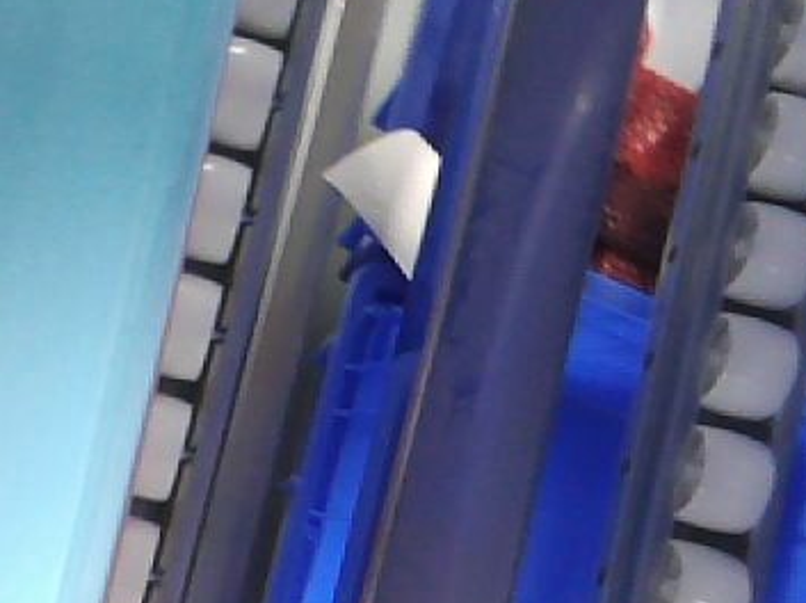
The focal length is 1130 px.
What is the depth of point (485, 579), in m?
0.285
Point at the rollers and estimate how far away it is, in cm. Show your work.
Pixel: (711, 505)
Opposite edges: (717, 530), (740, 435)
Apparent size = sqrt((740 - 717)^2 + (530 - 435)^2) = 98 px
Actual size ≈ 2.9 cm
Depth = focal length * actual size / apparent size = 1130 * 2.9 / 98 = 33.4 cm
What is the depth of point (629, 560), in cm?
34.3
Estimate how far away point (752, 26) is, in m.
0.364
